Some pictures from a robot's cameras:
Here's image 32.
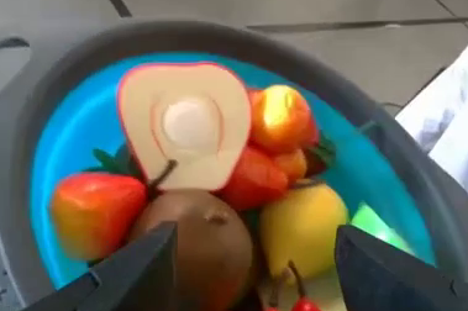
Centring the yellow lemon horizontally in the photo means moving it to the left.
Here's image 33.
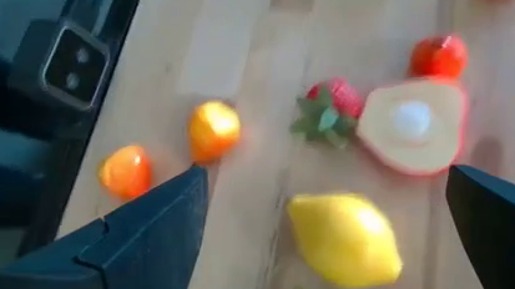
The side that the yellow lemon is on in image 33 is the right.
